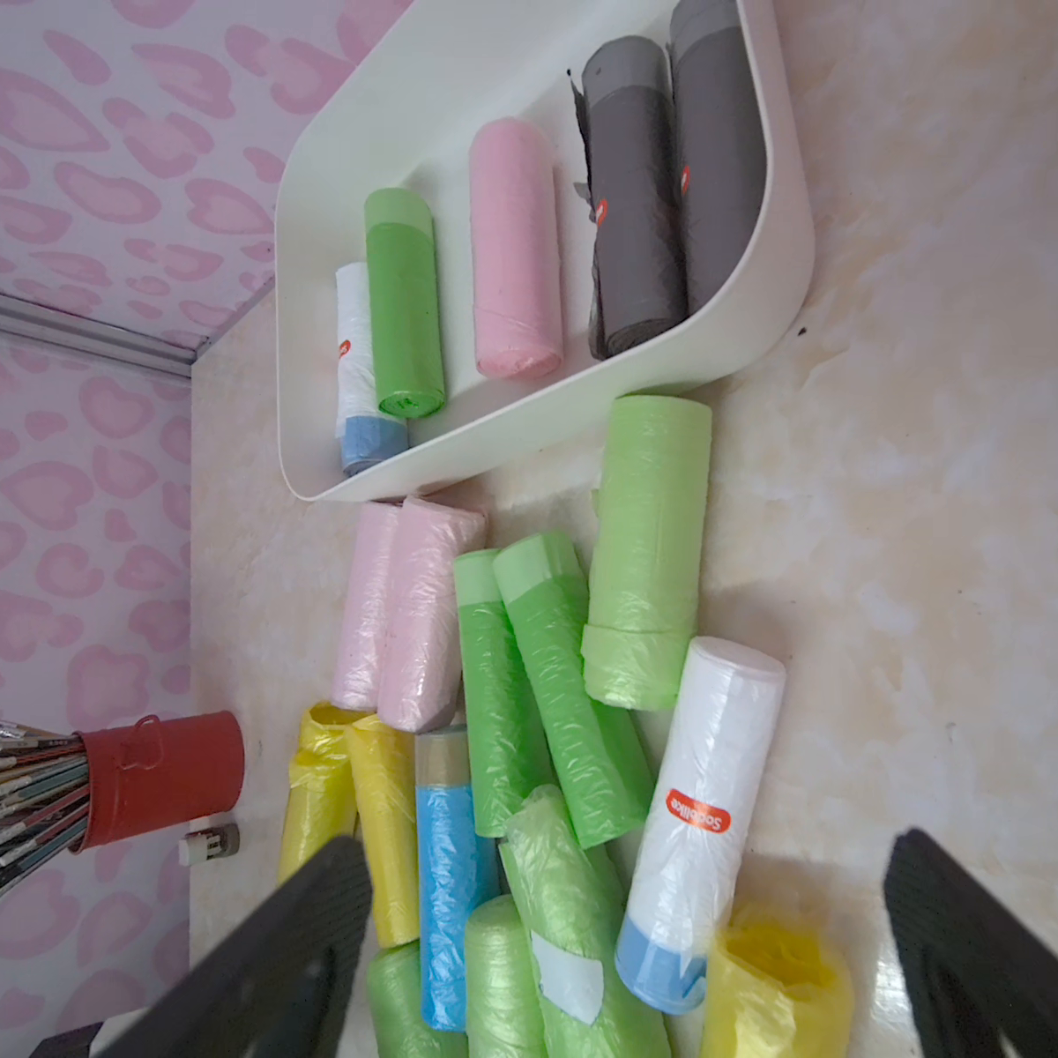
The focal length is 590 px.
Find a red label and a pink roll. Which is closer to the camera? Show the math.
Red label: pixel (696, 813), depth: about 25.0 cm
Pink roll: pixel (514, 218), depth: about 33.5 cm
Compare the depths: 25.0 < 33.5
Answer: red label
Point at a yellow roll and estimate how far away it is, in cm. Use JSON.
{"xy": [379, 747], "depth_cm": 38.4}
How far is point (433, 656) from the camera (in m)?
0.366
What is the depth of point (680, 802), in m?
0.253
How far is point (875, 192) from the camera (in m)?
0.264
